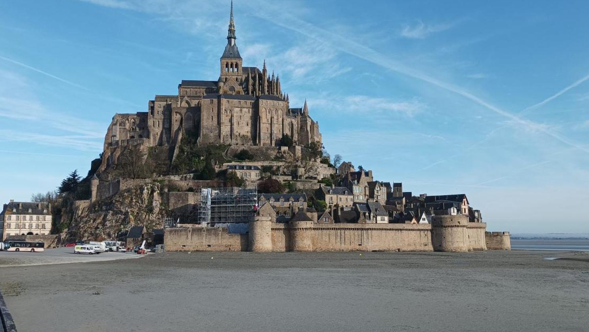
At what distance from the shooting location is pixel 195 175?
222 ft

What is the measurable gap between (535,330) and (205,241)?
4187 cm

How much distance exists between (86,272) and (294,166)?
43.6 m

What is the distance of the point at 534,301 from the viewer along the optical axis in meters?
18.7

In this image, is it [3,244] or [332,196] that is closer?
[3,244]

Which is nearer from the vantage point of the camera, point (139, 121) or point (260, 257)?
point (260, 257)

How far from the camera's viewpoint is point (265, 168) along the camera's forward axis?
2689 inches

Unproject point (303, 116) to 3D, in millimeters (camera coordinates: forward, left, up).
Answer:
(79988, -1275, 7235)

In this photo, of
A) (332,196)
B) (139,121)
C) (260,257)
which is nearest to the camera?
(260,257)

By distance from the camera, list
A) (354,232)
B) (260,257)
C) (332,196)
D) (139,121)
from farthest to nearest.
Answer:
1. (139,121)
2. (332,196)
3. (354,232)
4. (260,257)

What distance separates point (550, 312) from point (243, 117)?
62656 mm

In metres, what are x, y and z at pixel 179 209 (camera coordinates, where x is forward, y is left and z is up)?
(61.03, 12.94, -4.89)

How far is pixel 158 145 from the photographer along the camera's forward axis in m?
75.8

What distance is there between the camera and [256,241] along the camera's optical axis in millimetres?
51176

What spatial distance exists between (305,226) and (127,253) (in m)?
17.1

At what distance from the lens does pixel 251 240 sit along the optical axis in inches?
2031

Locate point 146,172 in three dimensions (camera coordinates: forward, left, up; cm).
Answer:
(7003, 1920, -90)

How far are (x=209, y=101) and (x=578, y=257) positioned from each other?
48.4 metres

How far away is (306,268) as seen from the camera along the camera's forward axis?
32439 mm

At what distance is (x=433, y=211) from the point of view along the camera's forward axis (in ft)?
218

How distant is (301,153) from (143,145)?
21.8m

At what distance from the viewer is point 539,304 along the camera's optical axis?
18.1 meters
